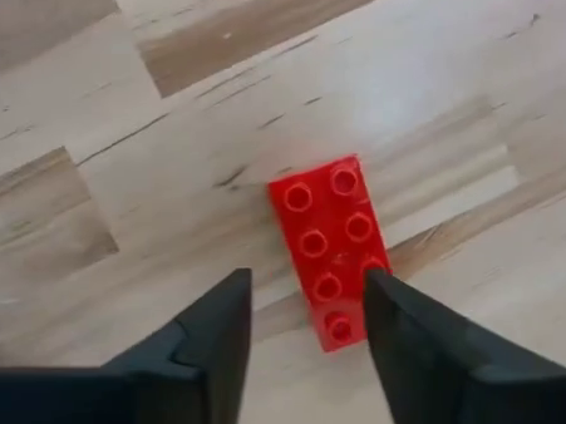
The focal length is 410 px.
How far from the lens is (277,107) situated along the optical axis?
152 mm

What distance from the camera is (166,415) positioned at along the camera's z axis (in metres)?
0.043

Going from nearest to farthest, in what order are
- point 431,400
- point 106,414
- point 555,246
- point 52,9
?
point 106,414 < point 431,400 < point 52,9 < point 555,246

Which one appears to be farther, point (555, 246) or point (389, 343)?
point (555, 246)

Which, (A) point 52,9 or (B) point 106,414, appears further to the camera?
(A) point 52,9

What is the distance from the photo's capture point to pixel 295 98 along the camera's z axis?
153 mm

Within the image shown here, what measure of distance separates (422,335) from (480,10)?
13.8 cm

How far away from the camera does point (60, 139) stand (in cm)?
14.6

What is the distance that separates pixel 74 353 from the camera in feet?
0.510

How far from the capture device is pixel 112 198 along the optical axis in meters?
0.150

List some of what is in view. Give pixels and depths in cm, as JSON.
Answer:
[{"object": "red brick", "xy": [329, 250], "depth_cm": 14.8}]

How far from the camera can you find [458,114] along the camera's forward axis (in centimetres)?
15.9

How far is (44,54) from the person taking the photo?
143 millimetres

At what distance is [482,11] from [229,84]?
10.0cm

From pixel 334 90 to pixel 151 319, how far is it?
112 mm

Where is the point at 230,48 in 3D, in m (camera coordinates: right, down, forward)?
(-0.019, -0.060, 0.149)

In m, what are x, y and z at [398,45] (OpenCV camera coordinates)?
(0.043, -0.063, 0.154)
